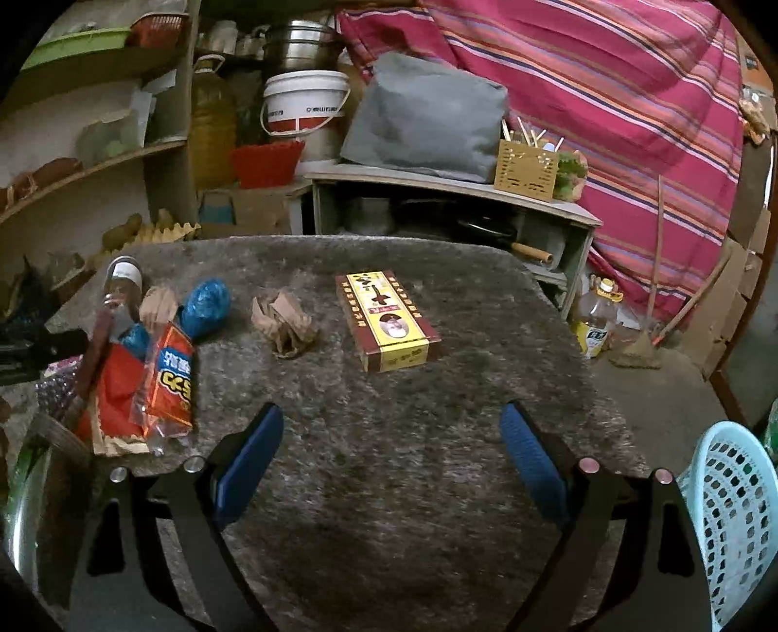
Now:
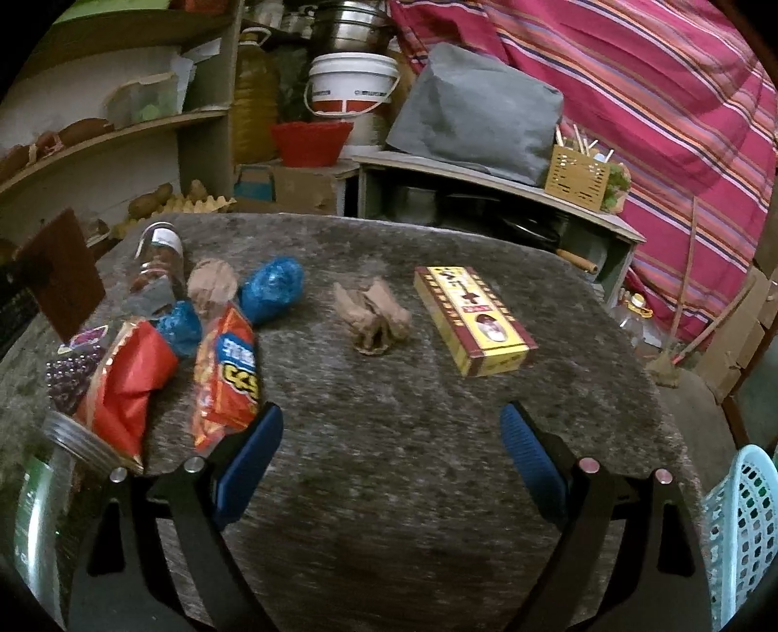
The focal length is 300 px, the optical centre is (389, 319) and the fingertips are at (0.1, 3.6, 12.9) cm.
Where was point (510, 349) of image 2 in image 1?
[408, 344]
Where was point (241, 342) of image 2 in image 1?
[179, 354]
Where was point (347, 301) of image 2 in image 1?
[258, 313]
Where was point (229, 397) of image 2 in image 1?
[163, 397]
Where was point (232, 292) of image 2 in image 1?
[172, 313]
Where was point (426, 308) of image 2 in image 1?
[344, 313]
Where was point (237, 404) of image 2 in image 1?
[170, 401]
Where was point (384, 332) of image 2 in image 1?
[292, 337]
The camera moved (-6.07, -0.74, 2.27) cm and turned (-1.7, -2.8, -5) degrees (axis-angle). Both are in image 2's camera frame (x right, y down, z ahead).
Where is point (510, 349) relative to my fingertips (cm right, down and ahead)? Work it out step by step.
In image 1: (408, 344)
Lens distortion: too large to triangulate
Depth by eye ≈ 19.7 cm
Right of the camera ≈ 8.4 cm
Down from the camera ≈ 2.1 cm
From the fingertips = (right, down, depth) − fingertips = (8.4, 2.1, 19.7) − (0.1, 3.6, 12.9) = (8.3, -1.5, 6.8) cm
Between the fingers? no
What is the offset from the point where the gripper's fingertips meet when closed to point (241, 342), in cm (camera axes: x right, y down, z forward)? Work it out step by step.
In image 1: (179, 354)
Lens distortion: too large to triangulate
Depth by eye ≈ 18.0 cm
Right of the camera ≈ -9.8 cm
Down from the camera ≈ 1.5 cm
From the fingertips = (right, down, depth) − fingertips = (-9.8, 1.5, 18.0) − (0.1, 3.6, 12.9) = (-9.9, -2.1, 5.1) cm
Between the fingers? no
